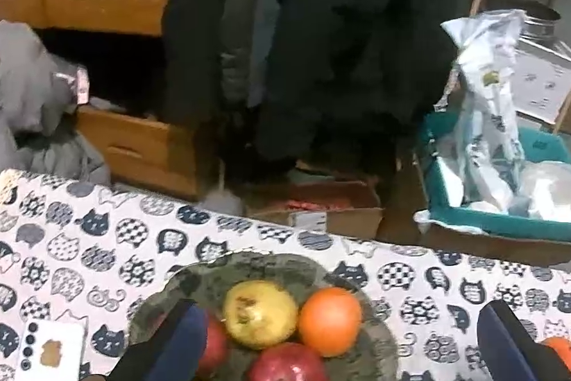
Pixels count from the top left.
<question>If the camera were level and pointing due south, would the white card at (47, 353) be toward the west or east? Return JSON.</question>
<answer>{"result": "east"}</answer>
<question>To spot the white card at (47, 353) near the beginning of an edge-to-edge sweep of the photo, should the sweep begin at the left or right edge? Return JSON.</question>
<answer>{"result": "left"}</answer>
